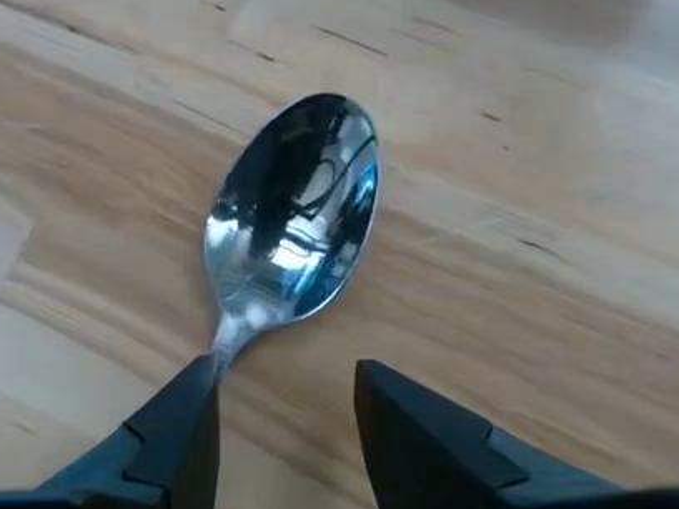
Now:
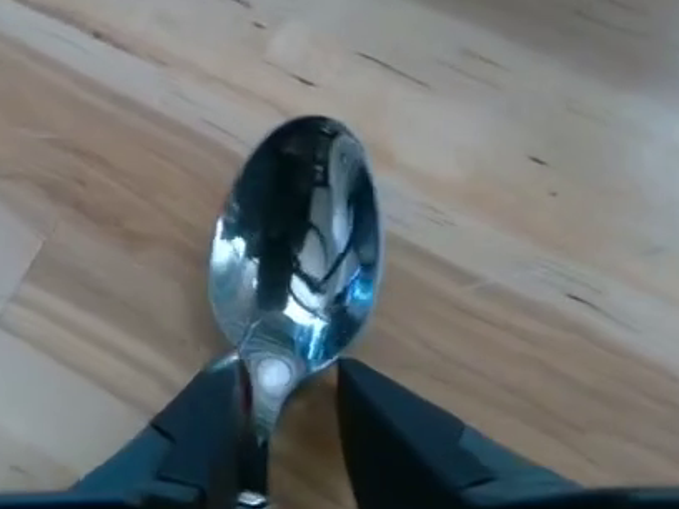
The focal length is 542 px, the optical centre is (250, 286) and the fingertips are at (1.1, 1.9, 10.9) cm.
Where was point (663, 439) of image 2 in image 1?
[617, 372]
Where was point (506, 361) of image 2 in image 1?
[466, 306]
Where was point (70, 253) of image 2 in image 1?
[59, 231]
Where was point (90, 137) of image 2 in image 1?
[72, 124]
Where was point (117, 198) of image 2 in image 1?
[97, 178]
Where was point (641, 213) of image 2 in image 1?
[591, 162]
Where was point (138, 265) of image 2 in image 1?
[121, 237]
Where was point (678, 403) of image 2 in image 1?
[630, 338]
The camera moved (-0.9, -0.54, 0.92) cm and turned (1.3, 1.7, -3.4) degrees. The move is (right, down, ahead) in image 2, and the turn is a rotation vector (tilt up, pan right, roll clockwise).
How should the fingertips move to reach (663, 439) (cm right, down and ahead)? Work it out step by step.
Same point in image 1: (617, 372)
Lens distortion: small
With the camera's turn undone = (617, 372) rotated by (-1.3, -1.7, 3.4) degrees = (590, 404)
Shift in x = 590 − 663 = -73 px
Pixels from centre = 590 − 250 = 340 px
Depth = (focal length × move right − pixels from centre × move ahead) / shift = (542 × (-0.9) − 340 × 0.92) / (-73) = (-487.8 − 312.8) / (-73) = -800.6 / (-73) = 11.0 cm
Right of the camera ≈ 8.5 cm
Down from the camera ≈ 3.2 cm
Offset = (right, down, depth) − fingertips = (8.5, 3.2, 11.0) − (1.1, 1.9, 10.9) = (7.4, 1.3, 0.1) cm
Is that point where the fingertips would close? no
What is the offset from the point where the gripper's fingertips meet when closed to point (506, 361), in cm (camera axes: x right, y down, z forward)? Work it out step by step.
Same point in image 1: (466, 306)
Lens distortion: small
With the camera's turn undone = (466, 306) rotated by (-1.3, -1.7, 3.4) degrees = (446, 330)
Shift in x = 446 − 506 = -60 px
Pixels from centre = 446 − 250 = 196 px
Depth = (focal length × move right − pixels from centre × move ahead) / shift = (542 × (-0.9) − 196 × 0.92) / (-60) = (-487.8 − 180.32) / (-60) = -668.12 / (-60) = 11.1 cm
Right of the camera = (x − centre x) × depth / focal length = (506 − 250) × 11.1 / 542 = 5.2 cm
Down from the camera = (y − centre y) × depth / focal length = (361 − 286) × 11.1 / 542 = 1.5 cm
Offset = (right, down, depth) − fingertips = (5.2, 1.5, 11.1) − (1.1, 1.9, 10.9) = (4.1, -0.4, 0.2) cm
Is that point where the fingertips would close? maybe
